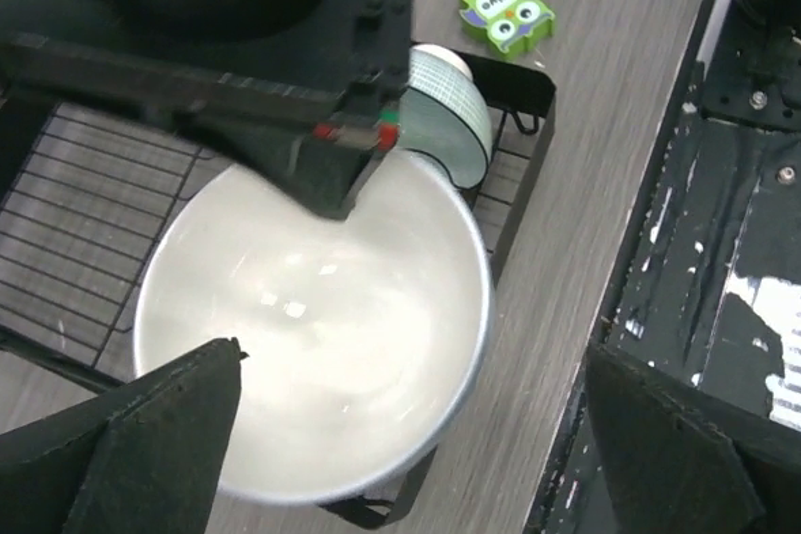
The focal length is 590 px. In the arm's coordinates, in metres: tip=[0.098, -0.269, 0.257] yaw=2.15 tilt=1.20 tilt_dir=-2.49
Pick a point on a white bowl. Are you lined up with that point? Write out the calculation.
White bowl: pixel (351, 298)
Going straight down, the gripper lands at: (440, 380)
Error right in the image ≈ -0.037 m
Error up in the image ≈ 0.035 m
Image right, in the arm's axes = (cos(yaw), sin(yaw)) = (cos(2.15), sin(2.15)) = (-0.547, 0.837)
Image up, in the arm's axes = (-sin(yaw), cos(yaw)) = (-0.837, -0.547)
Move = error right · image right + error up · image up = -0.037 · (-0.547, 0.837) + 0.035 · (-0.837, -0.547) = (-0.009, -0.050) m
Goal = tip + move = (0.098, -0.269) + (-0.009, -0.050) = (0.089, -0.319) m
Length of the move = √((-0.009)² + (-0.050)²) = 0.051 m
Lined up (within 0.02 m)? 0.051 ≥ 0.02, so no
